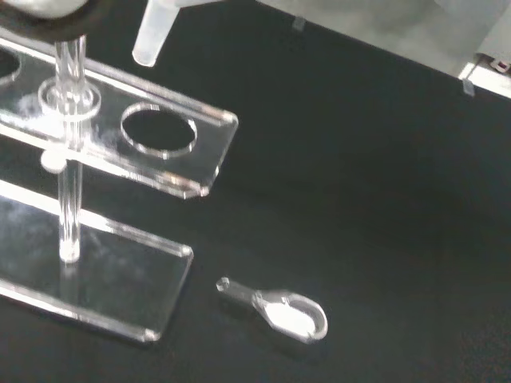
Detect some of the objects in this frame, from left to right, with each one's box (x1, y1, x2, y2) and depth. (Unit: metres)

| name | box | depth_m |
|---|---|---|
| clear acrylic rack | [0, 29, 238, 342] | 0.423 |
| clear glass tube | [55, 36, 87, 263] | 0.286 |

